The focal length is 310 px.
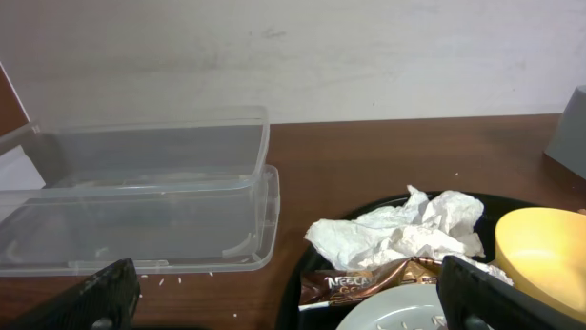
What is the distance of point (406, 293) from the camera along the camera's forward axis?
255 mm

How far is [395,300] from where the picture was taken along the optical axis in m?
0.253

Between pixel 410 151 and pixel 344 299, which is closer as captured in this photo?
pixel 344 299

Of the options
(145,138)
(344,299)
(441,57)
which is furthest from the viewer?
(441,57)

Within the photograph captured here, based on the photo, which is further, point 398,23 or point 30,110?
point 30,110

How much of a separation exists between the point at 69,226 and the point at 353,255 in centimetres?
27.5

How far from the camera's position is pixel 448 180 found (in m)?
0.433

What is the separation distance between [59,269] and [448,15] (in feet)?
2.175

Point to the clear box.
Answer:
[137, 192]

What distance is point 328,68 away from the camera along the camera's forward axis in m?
0.576

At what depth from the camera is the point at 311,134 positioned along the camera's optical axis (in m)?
0.579

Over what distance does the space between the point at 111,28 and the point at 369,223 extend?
21.61 inches

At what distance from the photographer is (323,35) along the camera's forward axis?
54.9cm

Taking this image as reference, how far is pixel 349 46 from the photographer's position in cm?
55.7

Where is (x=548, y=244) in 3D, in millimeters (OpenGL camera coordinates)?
(244, -76, -294)

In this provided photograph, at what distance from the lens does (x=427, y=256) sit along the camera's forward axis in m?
0.275

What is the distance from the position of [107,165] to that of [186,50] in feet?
0.802

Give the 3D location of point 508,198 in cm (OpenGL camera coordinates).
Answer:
(24.9, -3.9, -35.6)
